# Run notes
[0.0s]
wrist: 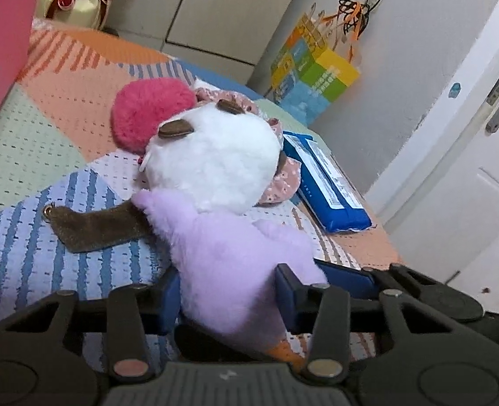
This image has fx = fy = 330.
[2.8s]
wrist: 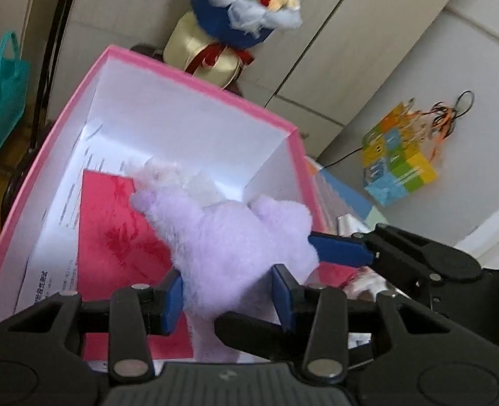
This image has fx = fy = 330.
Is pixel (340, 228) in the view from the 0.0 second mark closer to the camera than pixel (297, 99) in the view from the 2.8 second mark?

yes

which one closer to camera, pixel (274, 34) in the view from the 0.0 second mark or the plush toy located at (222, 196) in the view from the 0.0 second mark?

the plush toy located at (222, 196) in the view from the 0.0 second mark

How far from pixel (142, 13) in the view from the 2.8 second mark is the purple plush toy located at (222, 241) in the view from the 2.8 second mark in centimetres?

roughly 87.1 cm

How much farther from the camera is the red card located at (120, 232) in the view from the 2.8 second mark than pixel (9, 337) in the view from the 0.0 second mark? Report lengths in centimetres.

21.2 cm

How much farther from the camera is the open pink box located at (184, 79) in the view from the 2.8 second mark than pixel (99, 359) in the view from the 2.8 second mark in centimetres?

roughly 8.9 cm

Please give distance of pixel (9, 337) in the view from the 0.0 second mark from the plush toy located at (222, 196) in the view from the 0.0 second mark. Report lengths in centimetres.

roughly 13.4 cm

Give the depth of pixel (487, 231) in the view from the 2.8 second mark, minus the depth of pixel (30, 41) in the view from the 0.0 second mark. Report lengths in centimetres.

43.0 cm

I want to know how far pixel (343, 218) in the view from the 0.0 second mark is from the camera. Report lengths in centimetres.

roughly 27.7 cm

